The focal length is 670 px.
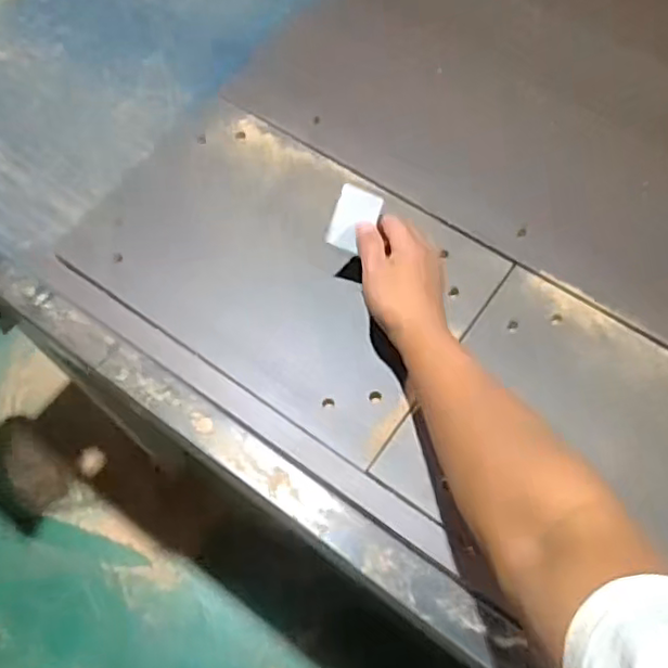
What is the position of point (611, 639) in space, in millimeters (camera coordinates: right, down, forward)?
(113, 125, 276)

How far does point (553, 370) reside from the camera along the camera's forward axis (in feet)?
2.077

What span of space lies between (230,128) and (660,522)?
59.0cm

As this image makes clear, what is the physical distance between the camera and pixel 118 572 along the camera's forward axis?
4.481 ft

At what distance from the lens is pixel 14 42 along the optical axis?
0.849m

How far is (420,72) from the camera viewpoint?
77.3cm

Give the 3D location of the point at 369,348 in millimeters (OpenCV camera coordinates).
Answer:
(34, 14, 643)

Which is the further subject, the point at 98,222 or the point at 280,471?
the point at 98,222

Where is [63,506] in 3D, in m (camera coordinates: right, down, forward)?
(-0.572, 0.365, 1.425)

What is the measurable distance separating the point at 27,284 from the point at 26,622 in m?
0.958

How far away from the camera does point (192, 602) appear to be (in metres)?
1.338

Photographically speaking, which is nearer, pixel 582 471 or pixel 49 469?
pixel 582 471

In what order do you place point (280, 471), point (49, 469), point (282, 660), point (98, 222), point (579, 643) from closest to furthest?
point (579, 643), point (280, 471), point (98, 222), point (282, 660), point (49, 469)

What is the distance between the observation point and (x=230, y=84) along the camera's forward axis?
0.801 meters

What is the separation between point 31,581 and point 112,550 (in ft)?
0.553

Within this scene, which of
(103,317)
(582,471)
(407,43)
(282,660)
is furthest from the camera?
(282,660)

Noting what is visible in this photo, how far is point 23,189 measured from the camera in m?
0.753

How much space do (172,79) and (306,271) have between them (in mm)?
326

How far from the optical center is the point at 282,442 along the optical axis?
60.7cm

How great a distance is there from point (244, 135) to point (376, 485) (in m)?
0.415

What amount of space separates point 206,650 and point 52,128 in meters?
0.987

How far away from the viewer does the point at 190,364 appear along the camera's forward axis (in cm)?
63.0
